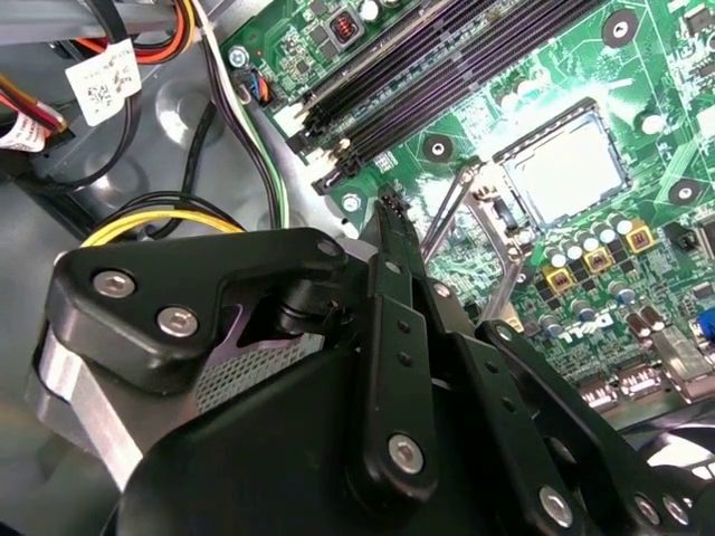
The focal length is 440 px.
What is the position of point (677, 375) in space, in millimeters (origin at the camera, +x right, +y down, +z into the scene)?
(149, 51, 203)

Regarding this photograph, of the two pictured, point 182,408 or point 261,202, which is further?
point 261,202

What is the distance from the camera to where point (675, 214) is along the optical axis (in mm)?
190

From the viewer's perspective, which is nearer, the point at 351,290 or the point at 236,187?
the point at 351,290

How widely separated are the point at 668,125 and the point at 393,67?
11.1 cm

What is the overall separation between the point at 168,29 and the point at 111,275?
0.107 meters

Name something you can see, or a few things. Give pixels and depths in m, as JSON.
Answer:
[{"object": "board", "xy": [659, 101], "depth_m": 0.167}]

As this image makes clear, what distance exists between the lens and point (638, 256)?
0.201 m

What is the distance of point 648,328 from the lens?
209 mm

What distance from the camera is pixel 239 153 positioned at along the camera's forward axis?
19.9 centimetres

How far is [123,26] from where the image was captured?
10.8cm

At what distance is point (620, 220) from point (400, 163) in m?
0.097

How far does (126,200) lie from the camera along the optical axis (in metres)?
0.215

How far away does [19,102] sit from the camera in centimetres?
11.8

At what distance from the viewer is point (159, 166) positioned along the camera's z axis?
0.205 meters

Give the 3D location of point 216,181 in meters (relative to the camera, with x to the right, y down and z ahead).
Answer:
(-0.066, -0.039, 0.206)

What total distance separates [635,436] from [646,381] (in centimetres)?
5.6

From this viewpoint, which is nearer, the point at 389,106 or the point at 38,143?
the point at 38,143
